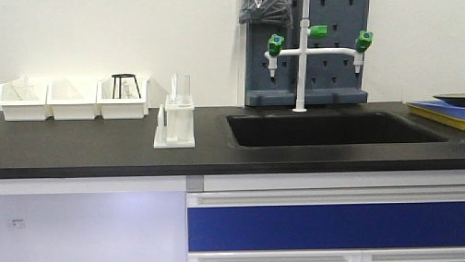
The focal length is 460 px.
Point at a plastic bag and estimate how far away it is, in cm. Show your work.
Pixel: (266, 1)
Endpoints: (243, 5), (291, 5)
Apparent size = 291 − 243 = 48 px
Real size ≈ 15.2 cm
Depth = focal length × real size / apparent size = 460 × 15.2 / 48 = 145.7 cm
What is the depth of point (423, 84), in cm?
164.4
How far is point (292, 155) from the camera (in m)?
0.997
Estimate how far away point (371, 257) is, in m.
1.032
